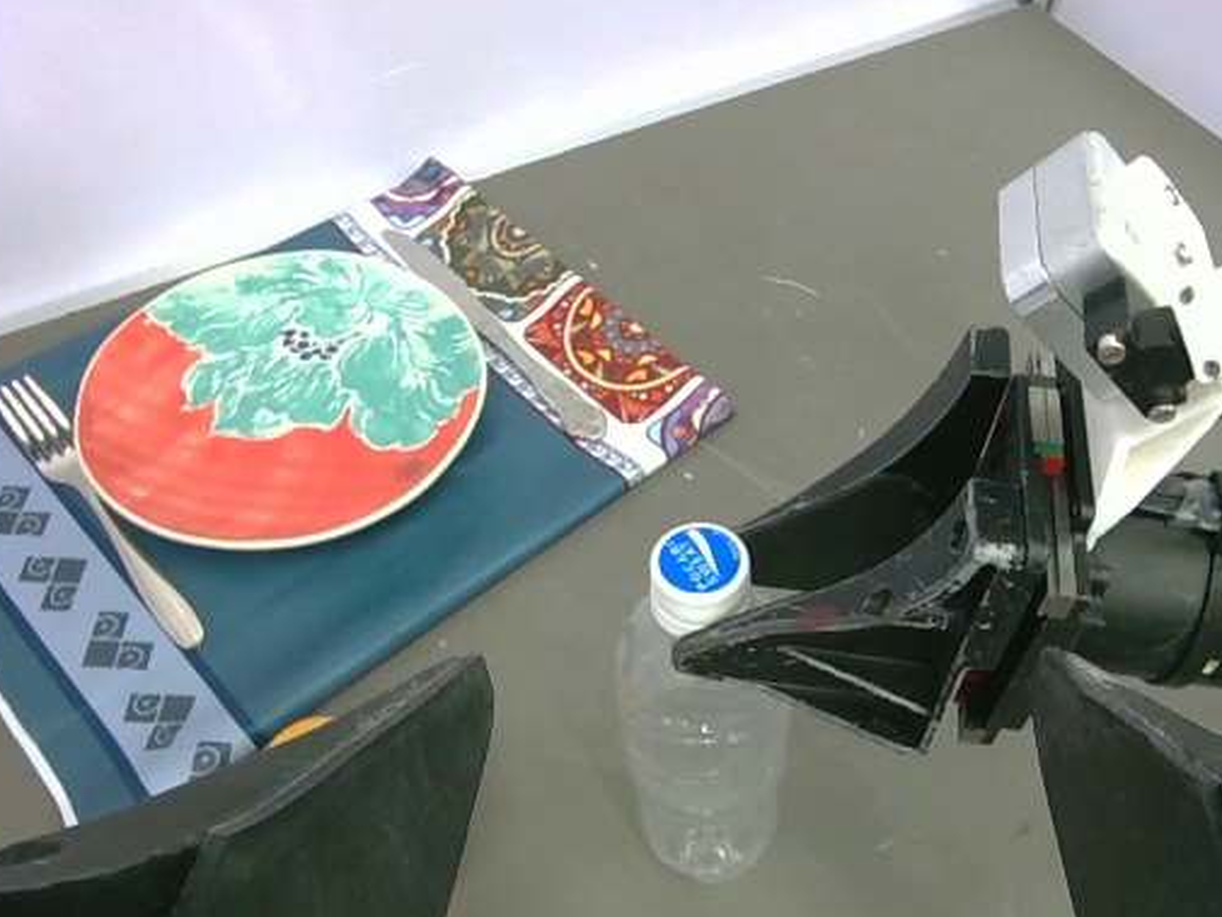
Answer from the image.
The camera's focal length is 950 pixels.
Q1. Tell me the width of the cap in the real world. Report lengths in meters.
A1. Approx. 0.028 m.

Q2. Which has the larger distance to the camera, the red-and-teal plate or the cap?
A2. The red-and-teal plate.

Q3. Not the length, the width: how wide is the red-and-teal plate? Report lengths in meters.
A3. Approx. 0.216 m.

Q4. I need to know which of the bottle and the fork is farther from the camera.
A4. The fork.

